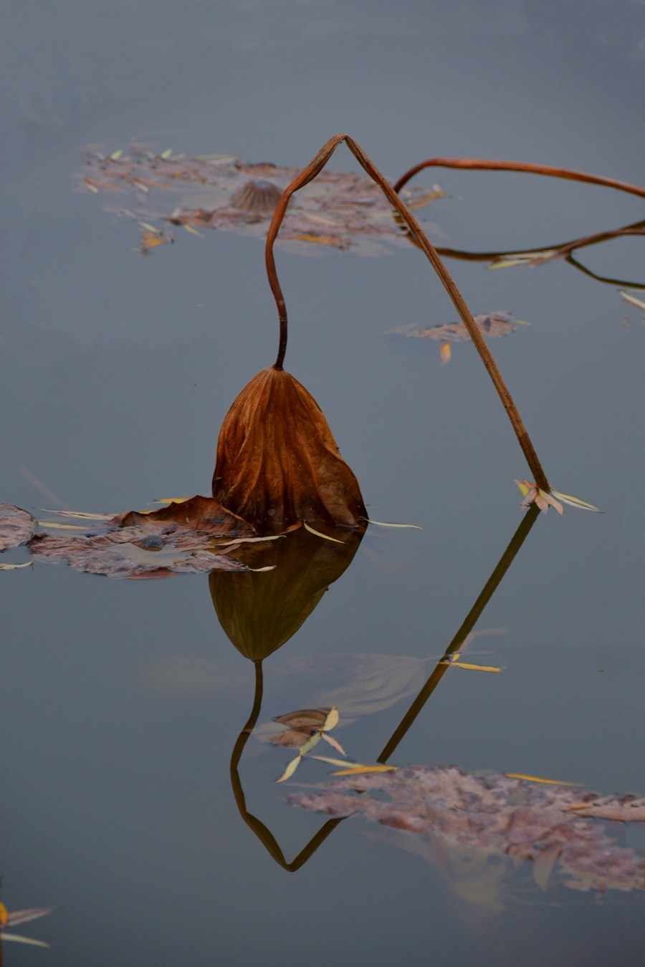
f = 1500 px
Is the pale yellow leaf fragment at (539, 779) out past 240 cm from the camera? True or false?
false
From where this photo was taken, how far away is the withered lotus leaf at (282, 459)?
approximately 199 cm
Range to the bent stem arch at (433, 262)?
approximately 208 cm
